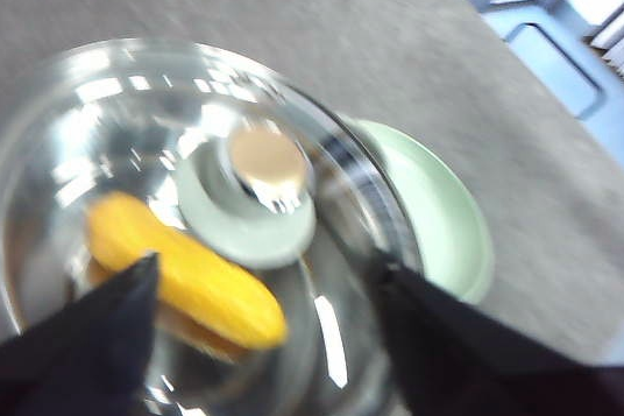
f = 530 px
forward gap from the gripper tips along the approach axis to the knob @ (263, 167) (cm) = 11.0
